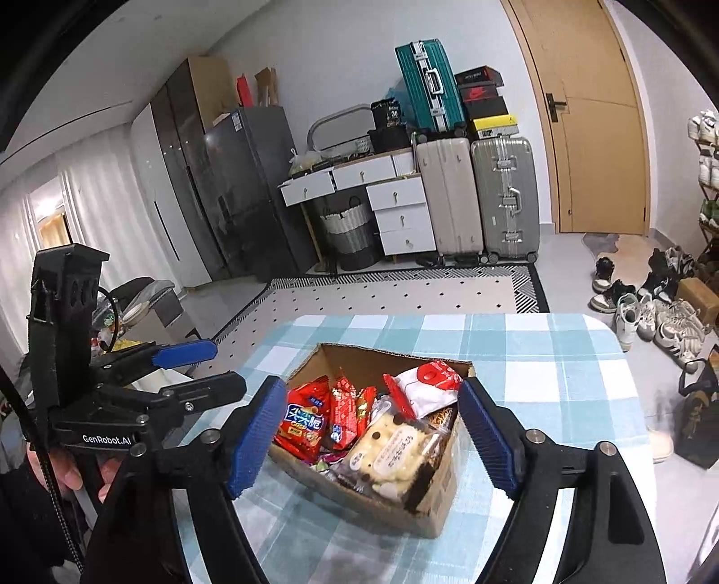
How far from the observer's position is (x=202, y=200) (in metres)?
2.32

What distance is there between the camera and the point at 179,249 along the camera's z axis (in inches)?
107.83

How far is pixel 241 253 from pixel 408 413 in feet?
8.91

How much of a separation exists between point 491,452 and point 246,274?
2.95 meters

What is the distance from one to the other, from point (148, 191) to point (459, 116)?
3.45 metres

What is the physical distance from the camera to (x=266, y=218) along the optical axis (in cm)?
212.7

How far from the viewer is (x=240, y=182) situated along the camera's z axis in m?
2.00

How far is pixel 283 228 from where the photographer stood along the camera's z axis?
2130mm

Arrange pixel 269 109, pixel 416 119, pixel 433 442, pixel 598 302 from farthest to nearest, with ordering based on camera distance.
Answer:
pixel 269 109 > pixel 416 119 > pixel 598 302 > pixel 433 442

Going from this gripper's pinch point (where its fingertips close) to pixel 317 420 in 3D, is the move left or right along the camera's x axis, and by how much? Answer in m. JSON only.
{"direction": "left", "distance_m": 0.060}

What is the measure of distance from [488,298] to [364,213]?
112.6 centimetres

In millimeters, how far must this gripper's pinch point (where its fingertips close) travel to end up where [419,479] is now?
137

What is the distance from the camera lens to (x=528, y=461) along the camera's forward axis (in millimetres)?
65

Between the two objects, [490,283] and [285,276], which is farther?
[285,276]

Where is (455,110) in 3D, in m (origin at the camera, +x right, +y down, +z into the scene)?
(0.511, -1.222, 1.299)

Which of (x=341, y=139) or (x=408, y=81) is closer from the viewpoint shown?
(x=408, y=81)

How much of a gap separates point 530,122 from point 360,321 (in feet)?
6.68

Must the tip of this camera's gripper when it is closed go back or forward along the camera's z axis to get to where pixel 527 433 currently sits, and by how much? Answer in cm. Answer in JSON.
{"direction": "back", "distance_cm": 5.5}

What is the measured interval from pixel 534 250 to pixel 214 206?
2835 mm

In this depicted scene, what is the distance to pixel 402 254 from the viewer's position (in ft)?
7.00

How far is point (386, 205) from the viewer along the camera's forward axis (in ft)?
5.88

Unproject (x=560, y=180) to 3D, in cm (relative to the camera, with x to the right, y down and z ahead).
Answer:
(147.7, -102.4, 160.7)

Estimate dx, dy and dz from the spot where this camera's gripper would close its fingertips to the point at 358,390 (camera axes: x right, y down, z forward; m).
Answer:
(-0.021, 0.079, 0.263)

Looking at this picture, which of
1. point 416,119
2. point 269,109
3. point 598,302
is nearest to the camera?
point 598,302

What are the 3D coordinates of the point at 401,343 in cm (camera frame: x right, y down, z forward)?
(5.5, 6.1, 51.4)

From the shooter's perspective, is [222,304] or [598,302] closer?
[598,302]

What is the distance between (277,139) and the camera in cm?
193.1
